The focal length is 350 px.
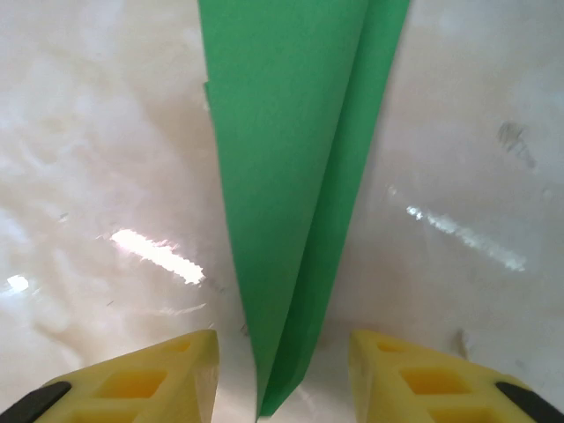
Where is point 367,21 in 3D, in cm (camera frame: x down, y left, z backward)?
(-4.6, -2.0, -8.2)

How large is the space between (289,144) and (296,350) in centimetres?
5.6

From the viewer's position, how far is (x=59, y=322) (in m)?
0.107

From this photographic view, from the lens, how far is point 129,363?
0.234ft

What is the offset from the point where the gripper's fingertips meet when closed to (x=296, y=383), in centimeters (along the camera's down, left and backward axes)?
(1.3, -0.3, -0.5)

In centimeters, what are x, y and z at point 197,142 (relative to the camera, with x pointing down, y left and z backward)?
(-1.9, 2.3, -9.2)

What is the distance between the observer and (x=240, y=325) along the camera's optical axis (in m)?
0.099

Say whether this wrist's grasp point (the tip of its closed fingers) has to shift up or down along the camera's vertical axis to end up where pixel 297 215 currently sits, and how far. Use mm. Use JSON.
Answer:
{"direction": "up", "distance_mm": 35}

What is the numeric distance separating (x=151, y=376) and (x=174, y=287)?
1.26 inches

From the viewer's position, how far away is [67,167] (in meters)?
0.098

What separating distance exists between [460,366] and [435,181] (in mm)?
43

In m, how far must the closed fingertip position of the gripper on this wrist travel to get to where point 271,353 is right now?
0.007

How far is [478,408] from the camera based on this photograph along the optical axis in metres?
0.057

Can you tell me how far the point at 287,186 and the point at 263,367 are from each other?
5.2 centimetres

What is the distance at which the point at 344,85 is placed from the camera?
8.4cm

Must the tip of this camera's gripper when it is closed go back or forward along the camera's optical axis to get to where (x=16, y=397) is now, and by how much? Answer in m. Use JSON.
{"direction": "forward", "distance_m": 0.020}

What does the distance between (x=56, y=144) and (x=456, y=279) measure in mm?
116

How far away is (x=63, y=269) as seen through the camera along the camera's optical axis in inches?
4.07

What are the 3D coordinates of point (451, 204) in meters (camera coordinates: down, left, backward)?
(-0.003, -0.043, -0.087)

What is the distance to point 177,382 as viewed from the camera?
0.211ft

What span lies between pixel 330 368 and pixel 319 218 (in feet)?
0.144

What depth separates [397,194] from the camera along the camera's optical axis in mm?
88

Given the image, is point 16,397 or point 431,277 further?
point 16,397
